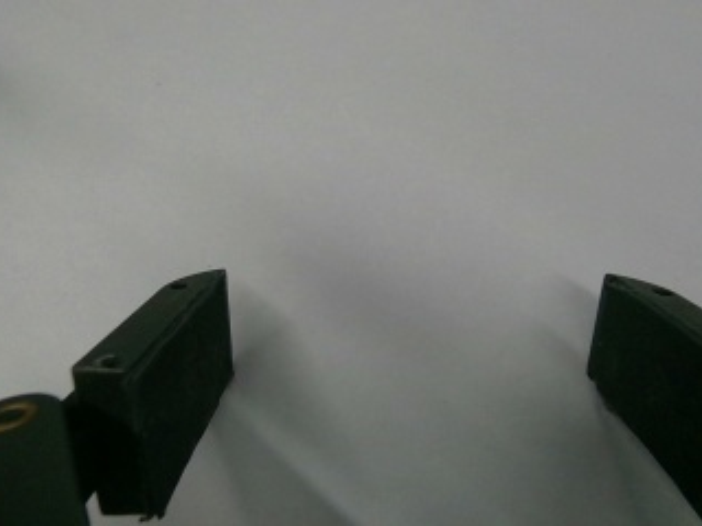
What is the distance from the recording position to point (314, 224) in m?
0.120

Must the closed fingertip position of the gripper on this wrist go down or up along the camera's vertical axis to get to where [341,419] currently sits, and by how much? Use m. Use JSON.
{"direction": "down", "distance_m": 0.025}

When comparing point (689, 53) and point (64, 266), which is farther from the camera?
point (689, 53)

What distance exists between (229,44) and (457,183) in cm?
8.9

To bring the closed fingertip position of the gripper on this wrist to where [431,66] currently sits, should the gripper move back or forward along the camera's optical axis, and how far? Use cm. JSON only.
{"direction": "forward", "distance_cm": 3.6}

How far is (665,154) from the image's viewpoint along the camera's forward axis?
12.9cm

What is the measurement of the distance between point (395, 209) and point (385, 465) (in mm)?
61

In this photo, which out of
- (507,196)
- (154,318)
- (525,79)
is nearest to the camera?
(154,318)

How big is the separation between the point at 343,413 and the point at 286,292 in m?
0.031

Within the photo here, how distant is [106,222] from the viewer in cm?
12.2

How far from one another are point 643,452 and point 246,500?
3.08 inches

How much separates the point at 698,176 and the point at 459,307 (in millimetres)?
79

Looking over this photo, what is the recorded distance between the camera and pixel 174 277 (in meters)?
0.114

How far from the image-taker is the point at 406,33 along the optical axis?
0.513 feet

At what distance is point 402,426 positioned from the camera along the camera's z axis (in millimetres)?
96

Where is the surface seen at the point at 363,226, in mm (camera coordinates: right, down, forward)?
(3, -9, 120)

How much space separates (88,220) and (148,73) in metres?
0.055

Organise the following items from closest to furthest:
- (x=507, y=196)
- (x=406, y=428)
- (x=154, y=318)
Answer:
(x=154, y=318) < (x=406, y=428) < (x=507, y=196)

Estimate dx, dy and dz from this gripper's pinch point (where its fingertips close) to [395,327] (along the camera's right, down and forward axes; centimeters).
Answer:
(-0.2, 0.8, -0.6)

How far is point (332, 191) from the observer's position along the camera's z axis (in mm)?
125

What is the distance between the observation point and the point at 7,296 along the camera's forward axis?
0.112 m

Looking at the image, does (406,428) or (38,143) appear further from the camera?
(38,143)

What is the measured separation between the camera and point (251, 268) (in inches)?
4.50

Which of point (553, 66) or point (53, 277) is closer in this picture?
point (53, 277)

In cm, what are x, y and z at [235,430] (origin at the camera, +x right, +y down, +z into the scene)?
(-2.3, 3.4, 9.6)

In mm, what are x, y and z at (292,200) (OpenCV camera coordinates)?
(-15, -16, 124)

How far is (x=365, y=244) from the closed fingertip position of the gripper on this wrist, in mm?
15
